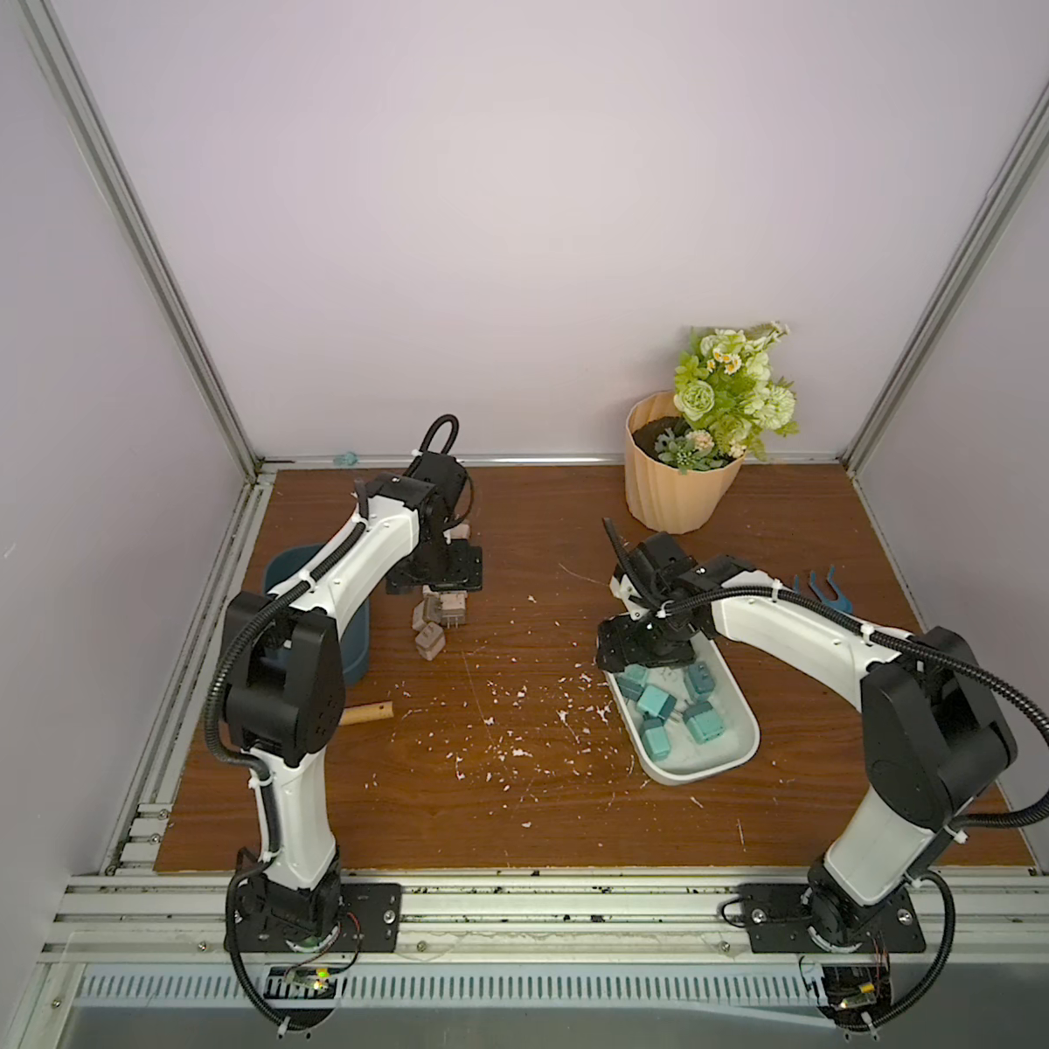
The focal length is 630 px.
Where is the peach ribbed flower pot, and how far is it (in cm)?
(663, 496), 103.1 cm
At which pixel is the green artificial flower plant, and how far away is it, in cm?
(727, 392), 94.4 cm
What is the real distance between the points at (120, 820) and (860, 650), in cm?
95.6
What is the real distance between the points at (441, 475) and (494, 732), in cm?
38.0
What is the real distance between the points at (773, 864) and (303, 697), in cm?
63.1
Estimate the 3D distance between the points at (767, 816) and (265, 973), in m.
0.64
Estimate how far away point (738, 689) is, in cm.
86.6
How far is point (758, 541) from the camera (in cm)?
111.4
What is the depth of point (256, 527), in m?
1.16
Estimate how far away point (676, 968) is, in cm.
72.6
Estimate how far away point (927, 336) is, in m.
1.01
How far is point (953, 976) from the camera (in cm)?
69.6
